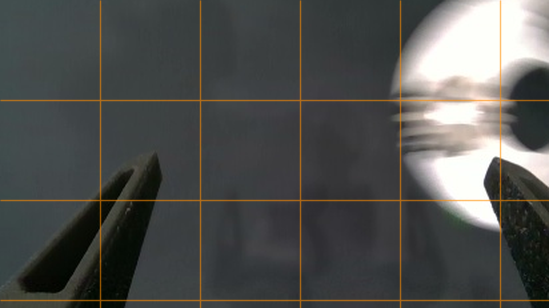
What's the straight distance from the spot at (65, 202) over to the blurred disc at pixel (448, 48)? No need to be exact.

Approximately 0.23 m

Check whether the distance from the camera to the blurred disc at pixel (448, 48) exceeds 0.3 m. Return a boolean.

False

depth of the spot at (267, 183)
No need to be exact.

Approximately 0.24 m

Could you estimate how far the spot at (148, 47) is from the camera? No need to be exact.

Approximately 0.26 m

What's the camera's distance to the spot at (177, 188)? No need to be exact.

Approximately 0.25 m

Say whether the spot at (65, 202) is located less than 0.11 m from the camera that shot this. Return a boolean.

False

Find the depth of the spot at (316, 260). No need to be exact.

Approximately 0.24 m

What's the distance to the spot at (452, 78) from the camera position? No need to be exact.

Approximately 0.23 m

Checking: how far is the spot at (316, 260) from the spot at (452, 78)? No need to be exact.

Approximately 0.12 m

